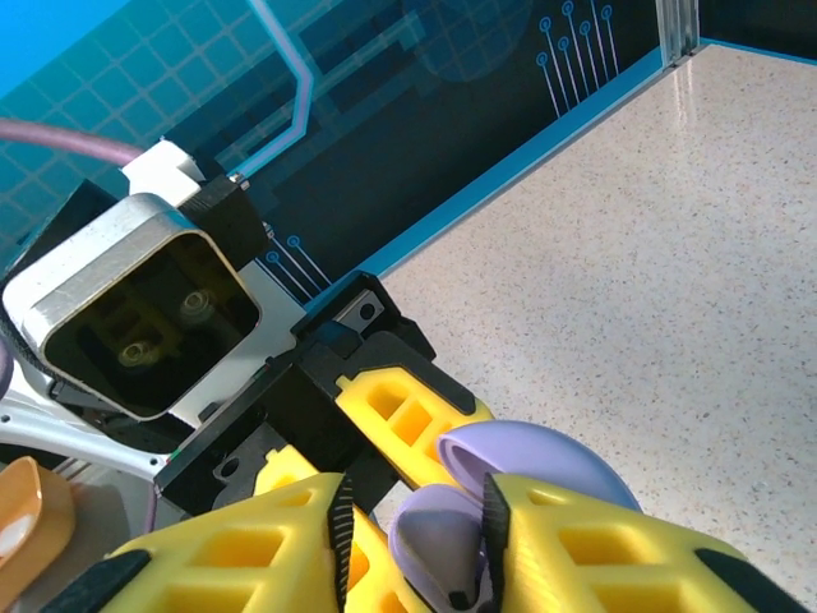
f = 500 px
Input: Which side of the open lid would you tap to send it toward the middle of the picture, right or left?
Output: Right
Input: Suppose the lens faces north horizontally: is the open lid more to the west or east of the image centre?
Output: East
